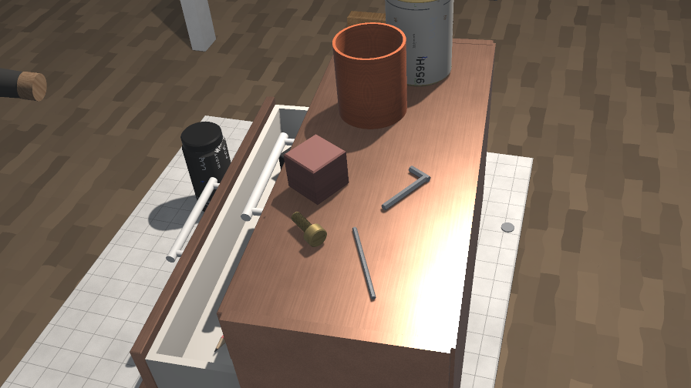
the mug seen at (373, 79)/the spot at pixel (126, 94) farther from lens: The spot at pixel (126, 94)
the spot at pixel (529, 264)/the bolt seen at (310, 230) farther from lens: The spot at pixel (529, 264)
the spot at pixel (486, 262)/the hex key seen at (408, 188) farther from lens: The spot at pixel (486, 262)
